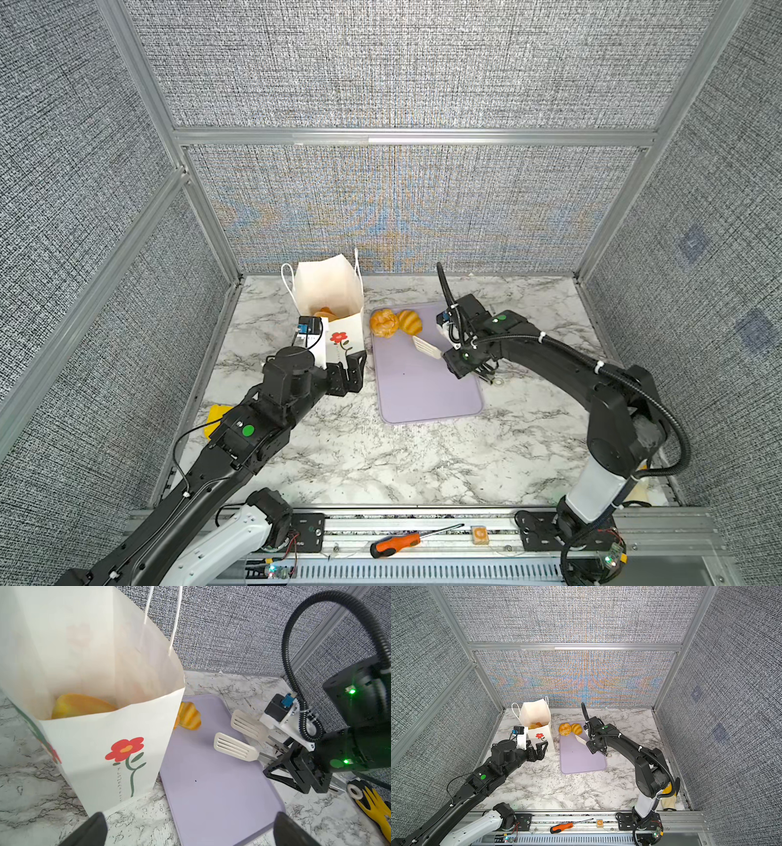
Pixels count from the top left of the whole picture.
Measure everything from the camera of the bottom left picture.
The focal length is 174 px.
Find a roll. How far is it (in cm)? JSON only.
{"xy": [189, 719], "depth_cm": 44.6}
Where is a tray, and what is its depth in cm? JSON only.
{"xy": [214, 805], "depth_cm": 36.9}
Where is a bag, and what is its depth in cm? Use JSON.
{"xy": [93, 738], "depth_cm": 13.5}
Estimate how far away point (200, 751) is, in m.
0.436
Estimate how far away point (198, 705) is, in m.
0.528
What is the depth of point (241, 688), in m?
0.659
